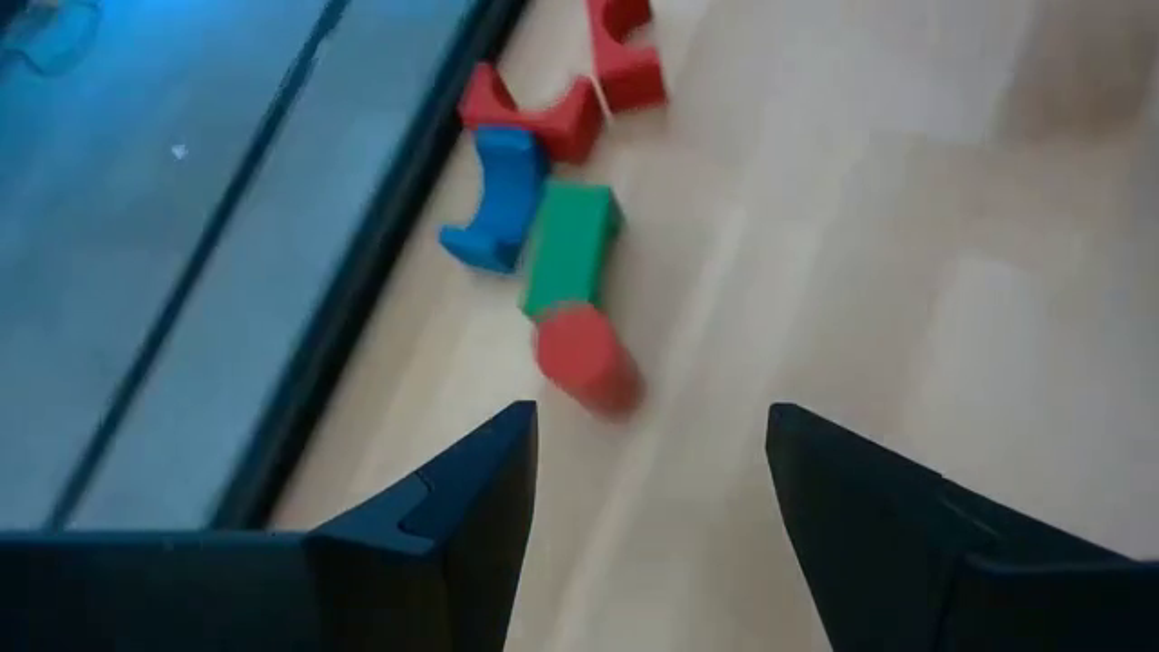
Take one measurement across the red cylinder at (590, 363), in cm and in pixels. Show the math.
Real size ≈ 2.6 cm
Edge pixels: (556, 385), (622, 344)
Size in the image = sqrt((622 - 556)^2 + (385 - 344)^2) = 78 px
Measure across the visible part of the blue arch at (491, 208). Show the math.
Real size ≈ 6.5 cm
Edge pixels: (472, 267), (518, 130)
Size in the image = sqrt((518 - 472)^2 + (267 - 130)^2) = 145 px
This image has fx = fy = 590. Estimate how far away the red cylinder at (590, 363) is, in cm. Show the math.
Distance = focal length * real size / size in the image = 590 * 2.6 / 78 = 19.7 cm
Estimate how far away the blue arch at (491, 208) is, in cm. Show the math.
Distance = focal length * real size / size in the image = 590 * 6.5 / 145 = 26.4 cm
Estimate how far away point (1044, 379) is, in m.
0.21
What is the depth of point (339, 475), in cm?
27.1
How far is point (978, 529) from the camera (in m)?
0.06
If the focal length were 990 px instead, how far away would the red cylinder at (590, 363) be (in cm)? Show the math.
Distance = focal length * real size / size in the image = 990 * 2.6 / 78 = 33.0 cm
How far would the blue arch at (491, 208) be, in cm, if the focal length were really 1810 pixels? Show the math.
Distance = focal length * real size / size in the image = 1810 * 6.5 / 145 = 81.1 cm
